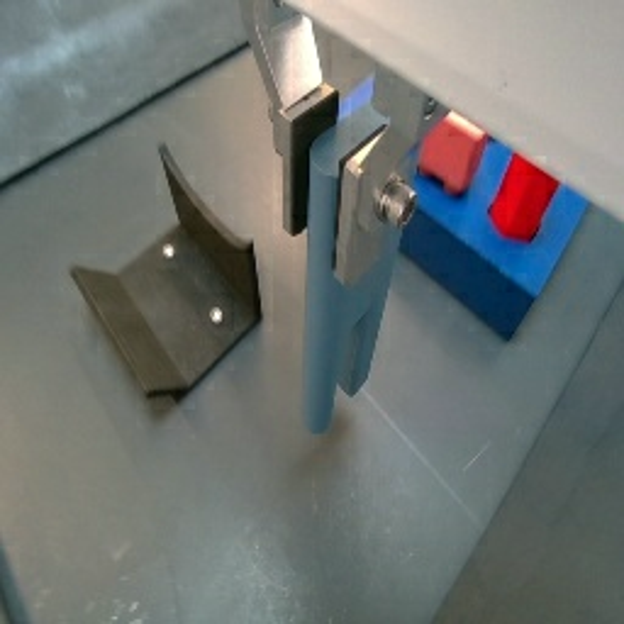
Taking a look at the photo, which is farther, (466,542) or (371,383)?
(371,383)

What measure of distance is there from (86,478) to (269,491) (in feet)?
0.440

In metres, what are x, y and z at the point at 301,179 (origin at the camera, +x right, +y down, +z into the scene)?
(-0.001, -0.037, 0.138)

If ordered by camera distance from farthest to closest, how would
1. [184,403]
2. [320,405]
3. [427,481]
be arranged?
[184,403]
[427,481]
[320,405]

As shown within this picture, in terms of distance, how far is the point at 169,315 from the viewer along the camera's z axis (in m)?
0.330

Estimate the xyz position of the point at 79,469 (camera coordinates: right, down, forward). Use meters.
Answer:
(-0.167, 0.086, 0.279)

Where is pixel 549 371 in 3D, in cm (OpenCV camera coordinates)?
(20.3, 3.6, 31.4)

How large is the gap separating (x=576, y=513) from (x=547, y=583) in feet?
0.133

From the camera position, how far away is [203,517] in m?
0.265

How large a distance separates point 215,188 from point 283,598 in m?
0.301

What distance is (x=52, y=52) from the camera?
1.388 ft

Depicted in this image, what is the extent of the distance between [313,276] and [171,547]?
0.187 m

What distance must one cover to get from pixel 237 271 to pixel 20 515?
0.201 metres

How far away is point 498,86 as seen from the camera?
67 mm

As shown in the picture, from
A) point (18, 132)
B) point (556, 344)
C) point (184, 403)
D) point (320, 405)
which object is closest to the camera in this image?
point (320, 405)

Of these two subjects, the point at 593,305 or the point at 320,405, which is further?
the point at 593,305

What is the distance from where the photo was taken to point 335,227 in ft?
0.456

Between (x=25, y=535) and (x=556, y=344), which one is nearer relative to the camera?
(x=25, y=535)

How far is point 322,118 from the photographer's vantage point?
0.131 m

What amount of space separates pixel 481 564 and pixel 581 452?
0.296 feet

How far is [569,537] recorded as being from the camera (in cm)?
22.1

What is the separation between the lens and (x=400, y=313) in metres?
0.339

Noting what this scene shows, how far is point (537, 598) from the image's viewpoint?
0.208m
